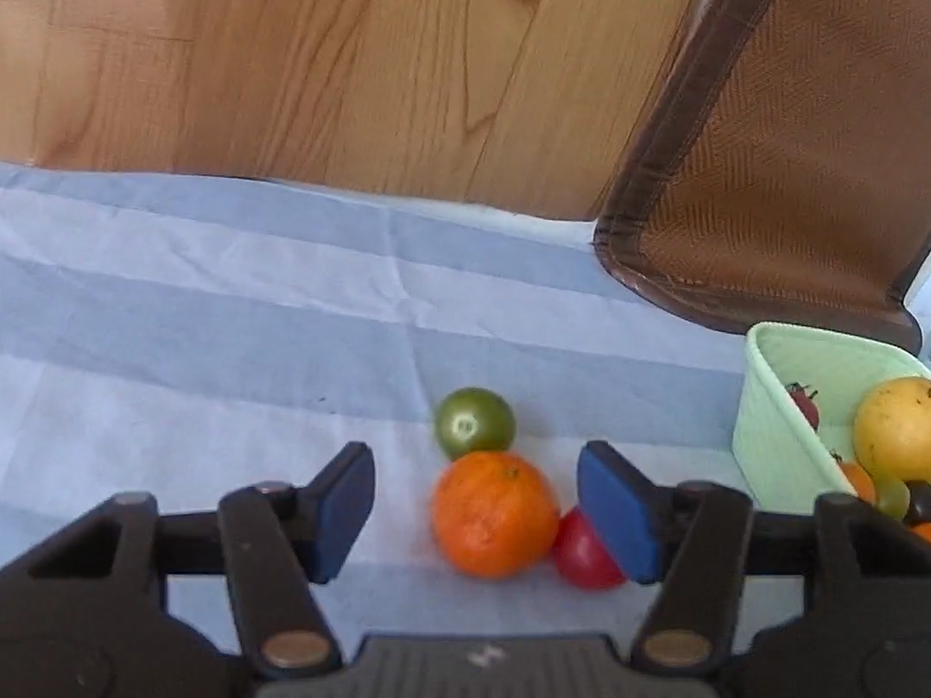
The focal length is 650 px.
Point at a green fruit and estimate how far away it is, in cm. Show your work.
Location: (471, 416)
Opposite edges: (435, 428), (513, 413)
Size in pixels = sqrt((513 - 435)**2 + (428 - 413)**2) = 79 px
Real size ~ 2.7 cm
Distance from the camera = focal length * real size / size in pixels = 650 * 2.7 / 79 = 22.2 cm
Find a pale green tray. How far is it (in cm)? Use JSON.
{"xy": [788, 467], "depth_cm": 23.1}
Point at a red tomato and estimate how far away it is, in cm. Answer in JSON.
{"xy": [582, 560], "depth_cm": 18.2}
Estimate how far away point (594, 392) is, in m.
0.284
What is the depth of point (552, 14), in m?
0.331
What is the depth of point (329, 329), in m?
0.260
